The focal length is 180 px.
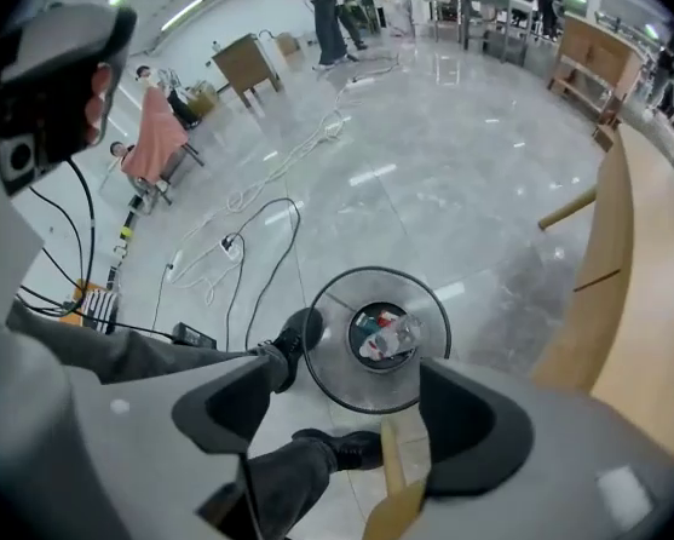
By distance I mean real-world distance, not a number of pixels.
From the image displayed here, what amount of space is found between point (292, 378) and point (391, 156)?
3.112 feet

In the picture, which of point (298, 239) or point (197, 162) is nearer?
point (298, 239)

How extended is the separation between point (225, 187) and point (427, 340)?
1378 mm

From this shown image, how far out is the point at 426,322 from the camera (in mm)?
491

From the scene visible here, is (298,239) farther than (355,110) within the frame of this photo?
No

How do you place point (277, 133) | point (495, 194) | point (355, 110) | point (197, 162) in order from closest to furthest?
1. point (495, 194)
2. point (355, 110)
3. point (277, 133)
4. point (197, 162)

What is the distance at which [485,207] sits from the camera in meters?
0.522

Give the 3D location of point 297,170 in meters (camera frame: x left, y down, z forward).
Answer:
(0.207, -0.514, 0.868)

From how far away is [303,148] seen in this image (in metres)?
0.925

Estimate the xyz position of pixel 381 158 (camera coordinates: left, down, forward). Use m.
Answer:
(-0.197, -0.499, 0.728)

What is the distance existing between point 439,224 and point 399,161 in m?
0.348

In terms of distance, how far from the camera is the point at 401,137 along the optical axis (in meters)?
0.742

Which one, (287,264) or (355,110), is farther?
(355,110)

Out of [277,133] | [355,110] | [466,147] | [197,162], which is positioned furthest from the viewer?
[197,162]

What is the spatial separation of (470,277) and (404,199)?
0.357 metres

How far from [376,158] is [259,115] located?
1501 millimetres

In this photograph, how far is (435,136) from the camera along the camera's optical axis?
2.254 feet

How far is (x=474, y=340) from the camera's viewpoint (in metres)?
0.425

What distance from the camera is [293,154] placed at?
0.931m

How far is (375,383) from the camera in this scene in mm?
483

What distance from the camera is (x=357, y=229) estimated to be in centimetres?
64.8

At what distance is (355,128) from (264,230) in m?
0.734

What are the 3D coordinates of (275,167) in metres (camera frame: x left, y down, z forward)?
(0.352, -0.580, 0.938)
